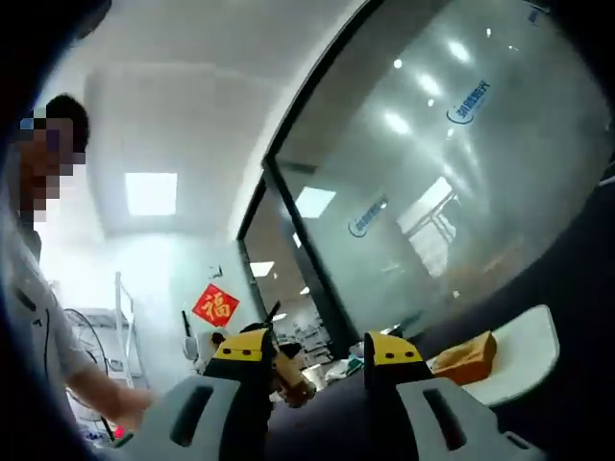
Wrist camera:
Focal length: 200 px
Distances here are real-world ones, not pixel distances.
Point (410, 126) lies at a distance from point (214, 153) of about 1.52 m.
Looking through the camera, point (463, 300) is about 0.56 m away.
Out of point (252, 95) and point (214, 153), closest to the camera is point (252, 95).
The range from the camera to point (410, 126) is 0.67 m.
Measured from the camera, point (296, 143) is 1.29 m away.
The range from the camera to point (161, 293) is 1.42 m.
